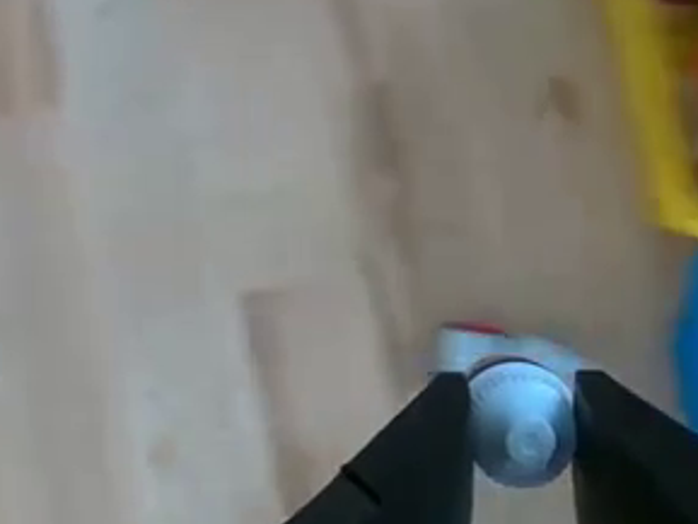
Estimate the real-world distance between the spot at (542,397) and the point at (522,433). Give it in millimetres. Number only.

6

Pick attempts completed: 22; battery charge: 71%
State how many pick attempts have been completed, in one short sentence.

22 pick attempts have been completed.

how far away is the spot at (542,397) from the camera in this shot
Give it in millimetres. Number only.

98

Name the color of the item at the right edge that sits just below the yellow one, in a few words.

A blue item

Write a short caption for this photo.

Gripper holding an object over a wooden surface

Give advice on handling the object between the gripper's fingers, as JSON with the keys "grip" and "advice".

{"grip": "steady, moderate pressure on both sides", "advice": "Keep the rounded object centered between the fingers and move it slowly so it does not slip."}

